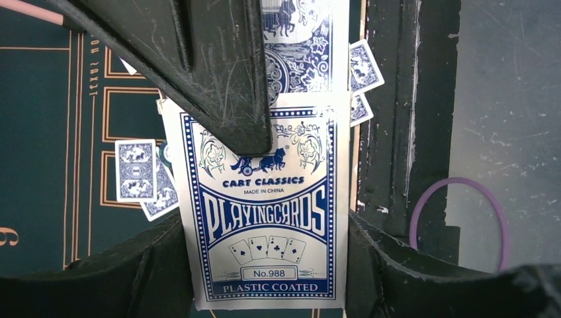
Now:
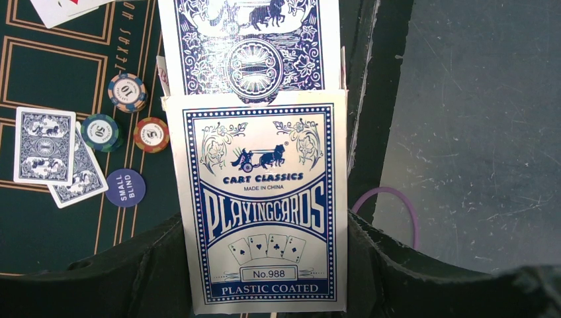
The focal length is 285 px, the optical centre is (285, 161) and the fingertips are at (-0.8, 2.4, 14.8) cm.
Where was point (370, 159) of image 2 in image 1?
[433, 150]
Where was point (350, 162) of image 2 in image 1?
[409, 156]
